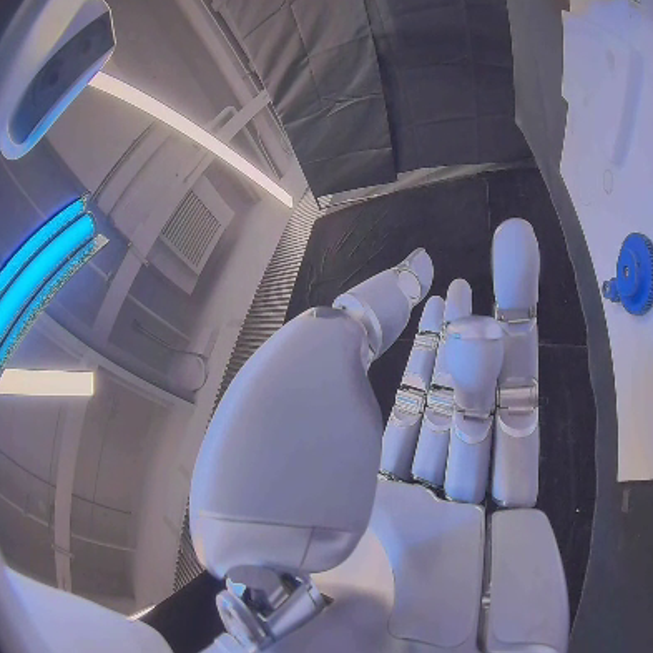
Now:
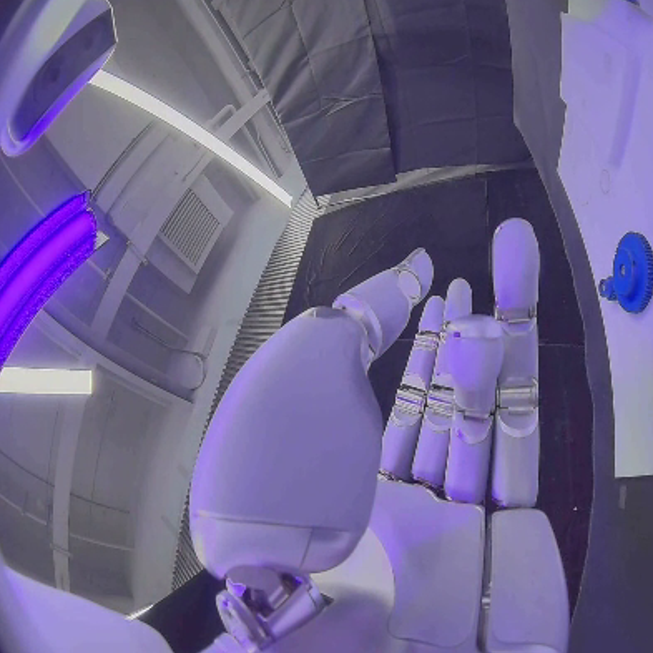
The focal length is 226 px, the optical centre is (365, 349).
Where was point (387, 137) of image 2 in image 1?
[388, 137]
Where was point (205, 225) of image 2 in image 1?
[206, 226]
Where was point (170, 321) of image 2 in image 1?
[171, 322]
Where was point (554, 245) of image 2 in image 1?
[555, 244]
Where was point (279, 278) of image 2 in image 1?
[281, 279]
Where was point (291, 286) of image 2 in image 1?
[292, 287]
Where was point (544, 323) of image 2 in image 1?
[544, 323]
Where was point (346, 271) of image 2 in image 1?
[347, 272]
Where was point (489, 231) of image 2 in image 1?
[489, 231]
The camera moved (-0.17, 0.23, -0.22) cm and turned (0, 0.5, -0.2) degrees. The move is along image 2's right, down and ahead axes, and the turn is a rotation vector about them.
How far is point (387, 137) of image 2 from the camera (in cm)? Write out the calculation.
Match in image 1: (388, 137)
Lens distortion: too large to triangulate
Depth ≈ 100.4 cm
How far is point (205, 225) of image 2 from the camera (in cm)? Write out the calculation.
Match in image 1: (206, 226)
Lens distortion: too large to triangulate
Depth ≈ 134.8 cm
